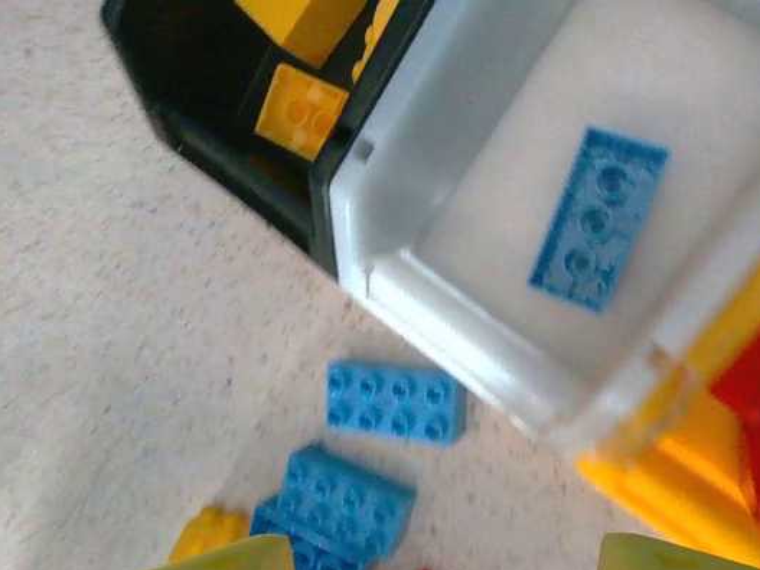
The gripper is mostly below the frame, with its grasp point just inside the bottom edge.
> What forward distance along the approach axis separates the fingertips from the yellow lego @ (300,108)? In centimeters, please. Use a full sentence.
The forward distance from the fingertips along the gripper's axis to the yellow lego @ (300,108) is 20.3 centimeters.
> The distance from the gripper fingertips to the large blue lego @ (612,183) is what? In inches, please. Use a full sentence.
The gap between the jaw tips and the large blue lego @ (612,183) is about 6.5 inches.
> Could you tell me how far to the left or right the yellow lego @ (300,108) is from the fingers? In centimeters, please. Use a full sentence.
For the fingers to line up with the yellow lego @ (300,108), the hand should shift 6.2 centimeters to the left.
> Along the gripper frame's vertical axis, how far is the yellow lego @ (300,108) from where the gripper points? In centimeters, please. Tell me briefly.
The gripper should go 5.9 centimeters up.
